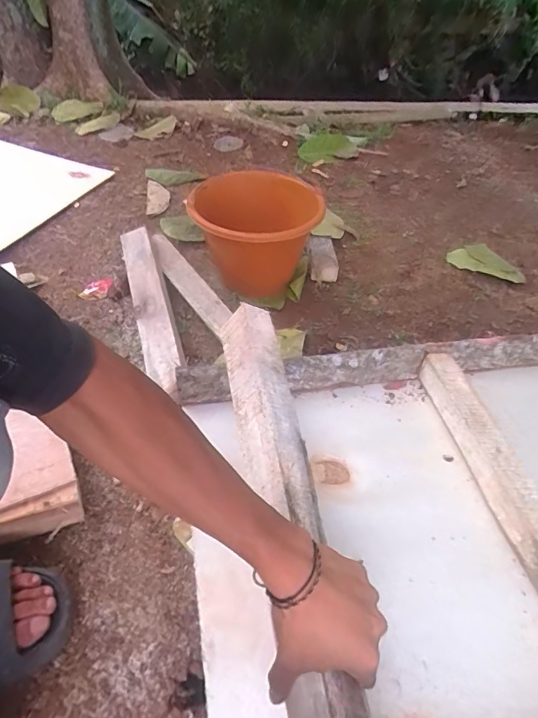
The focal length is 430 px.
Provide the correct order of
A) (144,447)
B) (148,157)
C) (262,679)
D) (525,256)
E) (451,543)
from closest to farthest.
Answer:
(144,447) → (262,679) → (451,543) → (525,256) → (148,157)

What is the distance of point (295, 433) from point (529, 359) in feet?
1.632

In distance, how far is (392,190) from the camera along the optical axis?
3.994 feet

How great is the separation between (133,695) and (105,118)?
5.384 ft

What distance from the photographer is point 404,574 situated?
1.653ft

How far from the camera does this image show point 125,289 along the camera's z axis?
86.5 cm

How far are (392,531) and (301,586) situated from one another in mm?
253

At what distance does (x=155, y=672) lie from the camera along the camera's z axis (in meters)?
0.459

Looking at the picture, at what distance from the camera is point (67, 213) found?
3.398 feet

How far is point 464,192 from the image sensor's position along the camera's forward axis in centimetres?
118.5

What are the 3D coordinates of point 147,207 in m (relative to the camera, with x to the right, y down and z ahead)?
(-0.306, -0.382, 1.078)

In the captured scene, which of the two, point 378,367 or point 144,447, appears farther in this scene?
point 378,367

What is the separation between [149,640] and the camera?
476 mm

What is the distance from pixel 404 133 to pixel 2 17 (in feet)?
4.770

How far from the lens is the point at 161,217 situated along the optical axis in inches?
40.28

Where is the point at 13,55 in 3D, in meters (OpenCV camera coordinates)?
(-0.907, -1.077, 1.516)

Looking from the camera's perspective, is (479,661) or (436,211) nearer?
(479,661)

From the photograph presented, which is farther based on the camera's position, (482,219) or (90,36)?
(90,36)

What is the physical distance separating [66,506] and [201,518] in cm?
28.8

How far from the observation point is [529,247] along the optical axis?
1022 mm

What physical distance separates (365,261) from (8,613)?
88.3 centimetres

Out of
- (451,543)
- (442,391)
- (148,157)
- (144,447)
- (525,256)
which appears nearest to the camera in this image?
(144,447)

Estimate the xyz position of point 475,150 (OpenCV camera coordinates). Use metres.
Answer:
(0.684, -0.690, 1.415)
